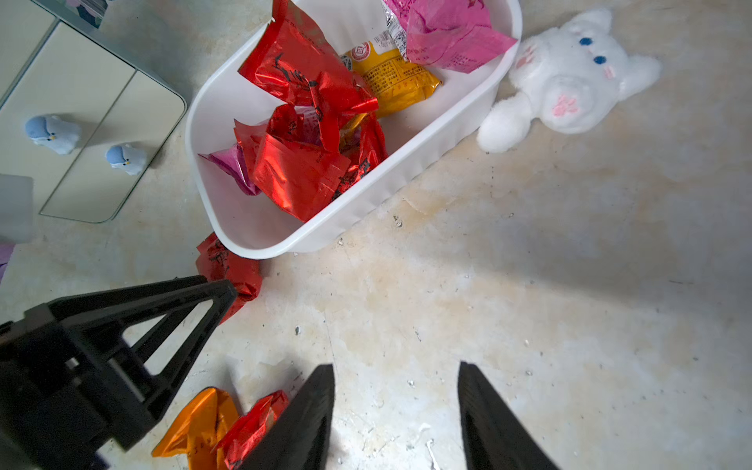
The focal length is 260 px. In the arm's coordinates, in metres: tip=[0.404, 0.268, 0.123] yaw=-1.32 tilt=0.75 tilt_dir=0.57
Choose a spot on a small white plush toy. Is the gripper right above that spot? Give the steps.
Small white plush toy: at (573, 74)
Going straight down, the gripper lands at: (427, 339)
Error right in the picture ≈ 0.102 m
Error up in the picture ≈ 0.158 m
Picture right, in the arm's axes = (cos(yaw), sin(yaw)) = (cos(-1.32), sin(-1.32)) = (0.248, -0.969)
Picture up, in the arm's axes = (-sin(yaw), cos(yaw)) = (0.969, 0.248)
Move = error right × picture right + error up × picture up = 0.102 × (0.248, -0.969) + 0.158 × (0.969, 0.248) = (0.178, -0.060) m
Target = tip + move = (0.404, 0.268) + (0.178, -0.060) = (0.582, 0.208) m
Distance to move = √(0.178² + (-0.060)²) = 0.188 m
Lined up (within 0.02 m)? 0.188 ≥ 0.02, so no
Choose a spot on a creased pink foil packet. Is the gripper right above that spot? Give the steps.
Creased pink foil packet: at (452, 38)
Going straight down, the gripper lands at: (427, 339)
Error right in the picture ≈ 0.031 m
Error up in the picture ≈ 0.156 m
Picture right, in the arm's axes = (cos(yaw), sin(yaw)) = (cos(-1.32), sin(-1.32)) = (0.248, -0.969)
Picture up, in the arm's axes = (-sin(yaw), cos(yaw)) = (0.969, 0.248)
Move = error right × picture right + error up × picture up = 0.031 × (0.248, -0.969) + 0.156 × (0.969, 0.248) = (0.159, 0.009) m
Target = tip + move = (0.404, 0.268) + (0.159, 0.009) = (0.563, 0.277) m
Distance to move = √(0.159² + 0.009²) = 0.159 m
Lined up (within 0.02 m)? 0.159 ≥ 0.02, so no
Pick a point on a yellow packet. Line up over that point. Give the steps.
Yellow packet: at (400, 82)
Going straight down, the gripper lands at: (427, 339)
Error right in the picture ≈ -0.008 m
Error up in the picture ≈ 0.174 m
Picture right, in the arm's axes = (cos(yaw), sin(yaw)) = (cos(-1.32), sin(-1.32)) = (0.248, -0.969)
Picture up, in the arm's axes = (-sin(yaw), cos(yaw)) = (0.969, 0.248)
Move = error right × picture right + error up × picture up = -0.008 × (0.248, -0.969) + 0.174 × (0.969, 0.248) = (0.167, 0.051) m
Target = tip + move = (0.404, 0.268) + (0.167, 0.051) = (0.571, 0.319) m
Distance to move = √(0.167² + 0.051²) = 0.175 m
Already lined up (within 0.02 m)? 0.175 ≥ 0.02, so no
